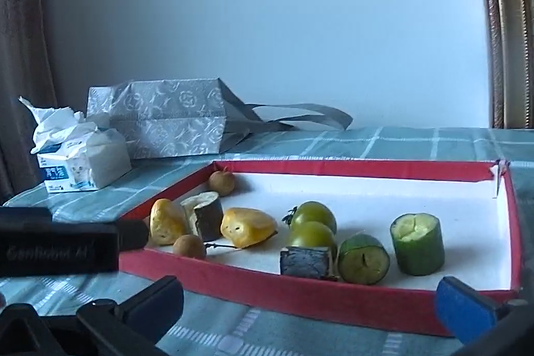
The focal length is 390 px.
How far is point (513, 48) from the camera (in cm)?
56.2
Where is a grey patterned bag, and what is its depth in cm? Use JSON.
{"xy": [164, 118], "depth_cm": 58.6}
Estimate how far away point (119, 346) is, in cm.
6.7
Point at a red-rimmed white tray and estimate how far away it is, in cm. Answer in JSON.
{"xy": [367, 193], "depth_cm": 37.5}
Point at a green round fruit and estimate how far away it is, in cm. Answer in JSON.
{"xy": [316, 212], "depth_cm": 28.9}
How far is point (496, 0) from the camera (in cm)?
53.7
